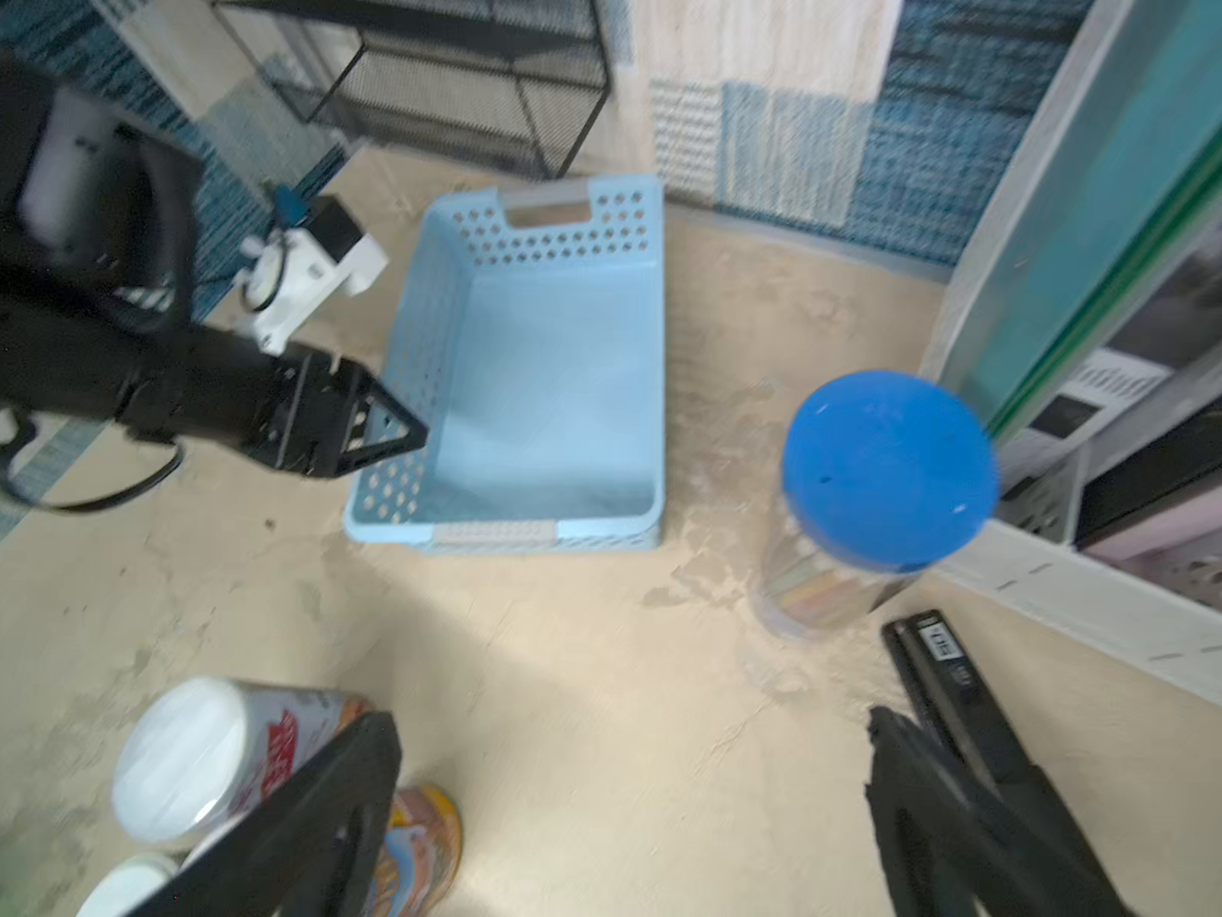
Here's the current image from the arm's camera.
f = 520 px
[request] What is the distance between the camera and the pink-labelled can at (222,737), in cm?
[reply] I'd say 25.3 centimetres.
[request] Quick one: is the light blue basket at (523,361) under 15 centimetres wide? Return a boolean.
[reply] false
